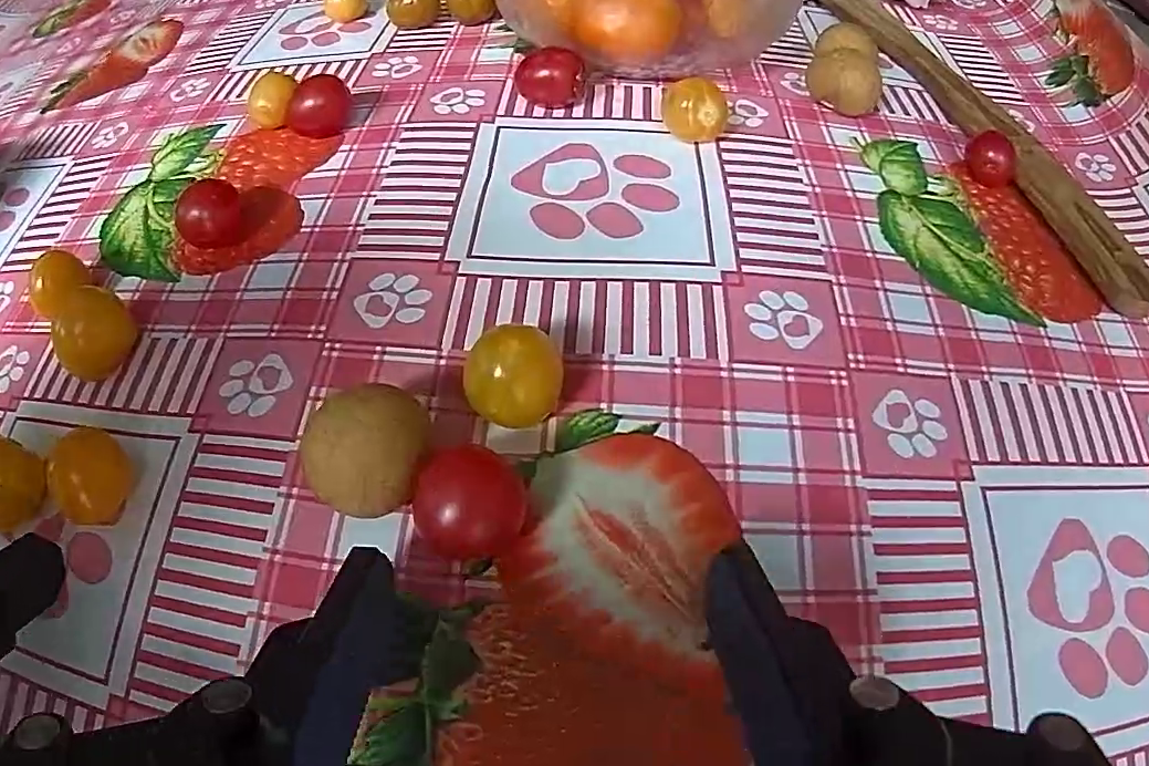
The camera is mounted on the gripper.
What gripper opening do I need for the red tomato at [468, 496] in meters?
0.021 m
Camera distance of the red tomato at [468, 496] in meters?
0.120 m
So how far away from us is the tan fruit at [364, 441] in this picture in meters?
0.122 m
